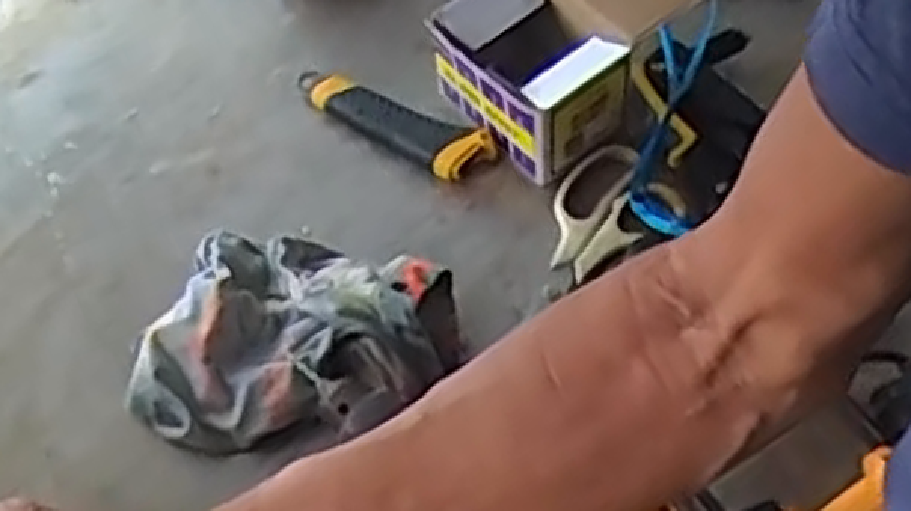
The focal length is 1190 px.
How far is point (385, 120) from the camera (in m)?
0.814
